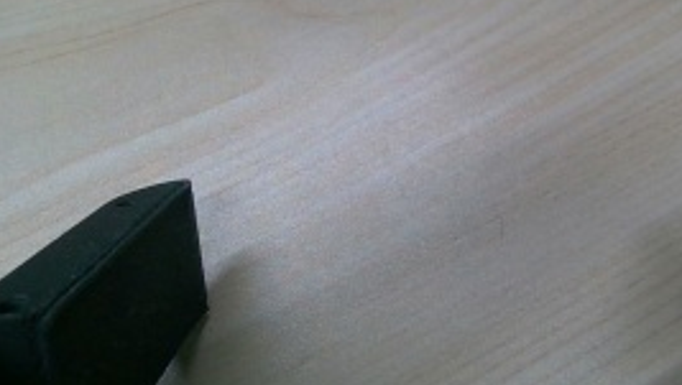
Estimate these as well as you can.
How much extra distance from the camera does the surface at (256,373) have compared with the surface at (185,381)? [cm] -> approx. 2.3 cm
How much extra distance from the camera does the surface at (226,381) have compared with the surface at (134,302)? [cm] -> approx. 2.6 cm
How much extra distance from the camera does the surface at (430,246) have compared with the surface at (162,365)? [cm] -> approx. 4.1 cm
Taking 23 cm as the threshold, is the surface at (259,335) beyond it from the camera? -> nope
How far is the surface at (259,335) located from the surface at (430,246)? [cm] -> approx. 4.4 cm
